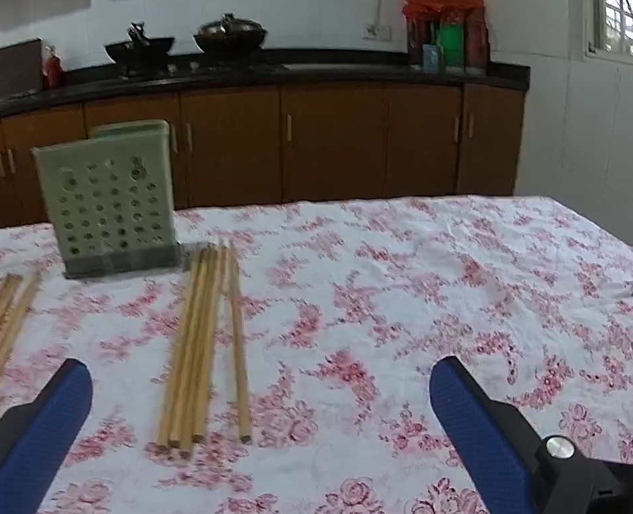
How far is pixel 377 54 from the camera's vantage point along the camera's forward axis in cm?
199.8

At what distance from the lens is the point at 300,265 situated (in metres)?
0.43

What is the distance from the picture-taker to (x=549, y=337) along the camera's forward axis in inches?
12.41

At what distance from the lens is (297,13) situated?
5.963ft

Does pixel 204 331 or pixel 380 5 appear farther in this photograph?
pixel 380 5

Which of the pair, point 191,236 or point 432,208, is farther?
point 432,208

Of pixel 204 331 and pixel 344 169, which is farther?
pixel 344 169

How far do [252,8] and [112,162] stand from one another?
1.83m

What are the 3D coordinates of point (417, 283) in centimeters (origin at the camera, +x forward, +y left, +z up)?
(39.5, -10.0, -2.6)

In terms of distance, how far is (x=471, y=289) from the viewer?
1.259 feet

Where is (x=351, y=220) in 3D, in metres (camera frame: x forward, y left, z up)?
(0.539, -0.046, 0.048)

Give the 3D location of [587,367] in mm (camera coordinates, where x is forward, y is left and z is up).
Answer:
(284, -233, -92)

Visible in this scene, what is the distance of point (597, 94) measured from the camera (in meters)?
1.25

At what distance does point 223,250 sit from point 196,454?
10.46 inches

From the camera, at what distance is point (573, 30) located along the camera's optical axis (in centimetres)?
128.2

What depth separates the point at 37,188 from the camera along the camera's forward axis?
1.37 metres

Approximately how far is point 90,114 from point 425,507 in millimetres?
1598

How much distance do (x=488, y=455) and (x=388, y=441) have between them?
6.53 inches

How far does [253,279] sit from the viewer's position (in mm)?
393

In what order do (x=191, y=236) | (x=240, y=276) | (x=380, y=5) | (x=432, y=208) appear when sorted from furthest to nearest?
(x=380, y=5)
(x=432, y=208)
(x=191, y=236)
(x=240, y=276)

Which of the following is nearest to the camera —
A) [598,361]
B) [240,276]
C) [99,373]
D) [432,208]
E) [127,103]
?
[99,373]

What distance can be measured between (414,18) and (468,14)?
0.30 metres

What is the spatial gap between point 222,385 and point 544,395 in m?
0.24
